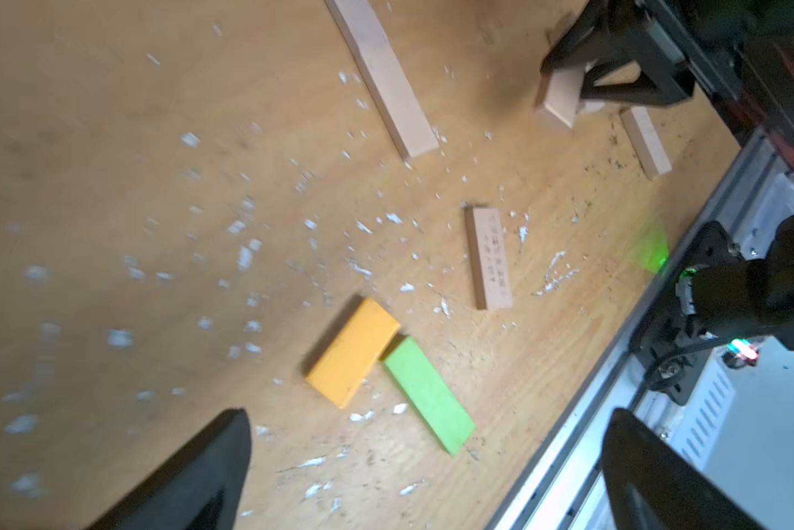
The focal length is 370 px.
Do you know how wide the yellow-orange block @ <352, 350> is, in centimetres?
3 centimetres.
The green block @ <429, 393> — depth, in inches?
10 inches.
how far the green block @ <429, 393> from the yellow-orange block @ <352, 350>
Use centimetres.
6 centimetres.
